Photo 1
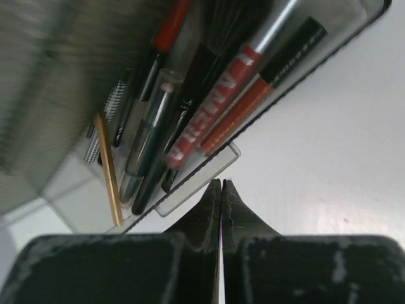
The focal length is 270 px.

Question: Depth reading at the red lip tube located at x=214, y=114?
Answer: 14.3 centimetres

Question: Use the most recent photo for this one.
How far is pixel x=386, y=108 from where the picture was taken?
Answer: 14.4 centimetres

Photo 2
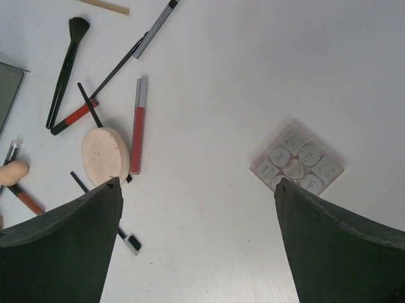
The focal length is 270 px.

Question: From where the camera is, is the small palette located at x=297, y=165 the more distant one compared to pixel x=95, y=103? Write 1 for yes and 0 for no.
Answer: 0

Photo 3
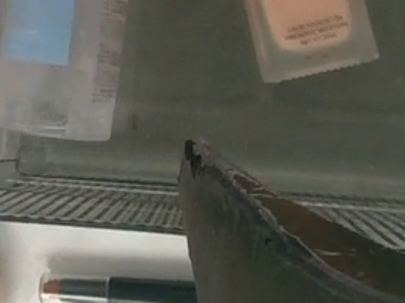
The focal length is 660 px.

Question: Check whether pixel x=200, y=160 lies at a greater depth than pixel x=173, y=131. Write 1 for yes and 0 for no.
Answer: 0

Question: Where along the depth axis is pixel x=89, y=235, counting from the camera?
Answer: 35.9 centimetres

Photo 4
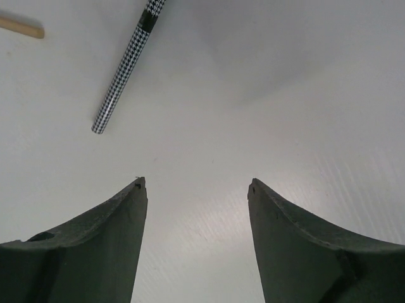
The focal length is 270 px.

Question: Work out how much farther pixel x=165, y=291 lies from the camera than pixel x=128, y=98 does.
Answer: 6.7 centimetres

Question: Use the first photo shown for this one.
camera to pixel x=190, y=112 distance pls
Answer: 15.2 centimetres

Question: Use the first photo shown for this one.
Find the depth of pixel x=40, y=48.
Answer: 8.8 centimetres

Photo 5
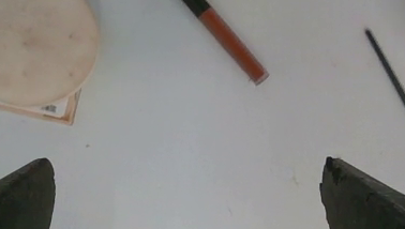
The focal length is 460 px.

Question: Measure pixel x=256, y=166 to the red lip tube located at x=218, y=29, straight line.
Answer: 10.5 centimetres

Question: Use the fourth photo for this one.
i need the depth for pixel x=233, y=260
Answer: 23.9 centimetres

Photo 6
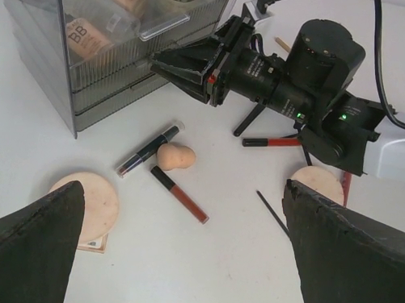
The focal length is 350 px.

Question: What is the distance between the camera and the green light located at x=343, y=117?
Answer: 36.2 centimetres

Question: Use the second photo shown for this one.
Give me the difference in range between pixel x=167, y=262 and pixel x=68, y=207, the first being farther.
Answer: 25.0 centimetres

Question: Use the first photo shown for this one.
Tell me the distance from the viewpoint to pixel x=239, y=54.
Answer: 12.6 centimetres

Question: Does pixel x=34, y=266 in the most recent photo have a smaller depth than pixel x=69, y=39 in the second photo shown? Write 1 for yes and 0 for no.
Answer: 1

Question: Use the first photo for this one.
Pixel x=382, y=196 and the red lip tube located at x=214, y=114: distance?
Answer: 11.7 centimetres

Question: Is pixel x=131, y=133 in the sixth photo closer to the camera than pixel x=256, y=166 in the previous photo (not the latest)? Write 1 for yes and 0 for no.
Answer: 0

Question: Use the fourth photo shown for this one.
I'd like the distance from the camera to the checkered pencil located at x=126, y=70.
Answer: 18.8 centimetres

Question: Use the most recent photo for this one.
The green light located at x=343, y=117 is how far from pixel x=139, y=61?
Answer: 24.6 centimetres

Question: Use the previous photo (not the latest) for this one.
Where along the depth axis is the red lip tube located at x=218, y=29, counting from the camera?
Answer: 33.3 centimetres

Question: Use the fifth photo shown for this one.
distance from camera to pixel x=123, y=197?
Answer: 32.6 centimetres

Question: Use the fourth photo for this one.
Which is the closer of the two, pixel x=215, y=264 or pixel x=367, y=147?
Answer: pixel x=367, y=147

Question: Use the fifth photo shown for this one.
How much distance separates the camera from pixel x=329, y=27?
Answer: 35.9 centimetres

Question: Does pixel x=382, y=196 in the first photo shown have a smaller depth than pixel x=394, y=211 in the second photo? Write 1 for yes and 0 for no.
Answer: 1

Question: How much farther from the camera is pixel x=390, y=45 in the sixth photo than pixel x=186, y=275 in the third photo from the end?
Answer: 48.9 centimetres

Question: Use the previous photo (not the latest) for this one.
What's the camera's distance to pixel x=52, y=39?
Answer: 30.0 centimetres

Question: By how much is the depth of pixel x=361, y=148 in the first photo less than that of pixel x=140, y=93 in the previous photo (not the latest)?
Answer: 17.5 centimetres

